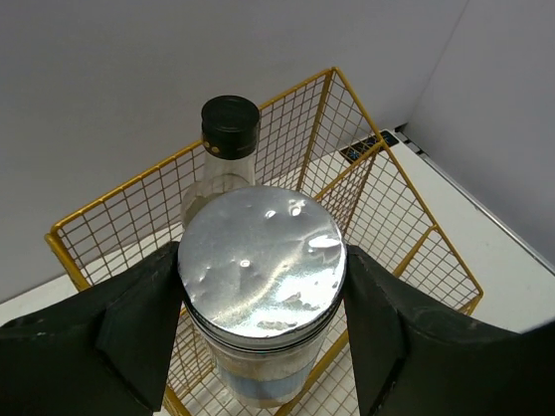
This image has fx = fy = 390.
Question: Let me know the depth of point (345, 384).
Answer: 403mm

Question: The taller black-capped bottle near (230, 129) to point (115, 287), how far? Don't guess: give 'can't see it' if it isn't shown.
Answer: 117mm

Question: Distance of point (394, 11) from the lens?
Answer: 456mm

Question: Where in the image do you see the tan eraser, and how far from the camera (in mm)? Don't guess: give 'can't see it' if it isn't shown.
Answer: can't see it

